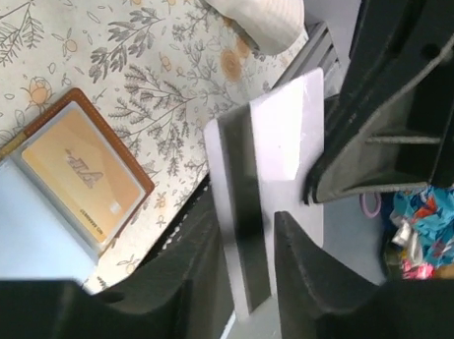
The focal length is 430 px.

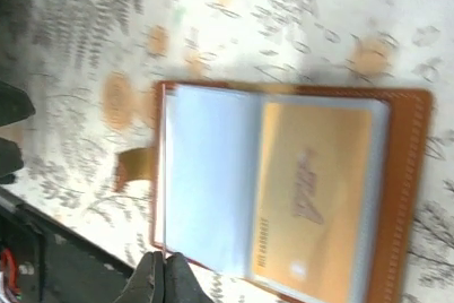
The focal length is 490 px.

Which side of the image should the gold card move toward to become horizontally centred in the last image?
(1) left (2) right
1
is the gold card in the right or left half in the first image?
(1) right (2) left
2
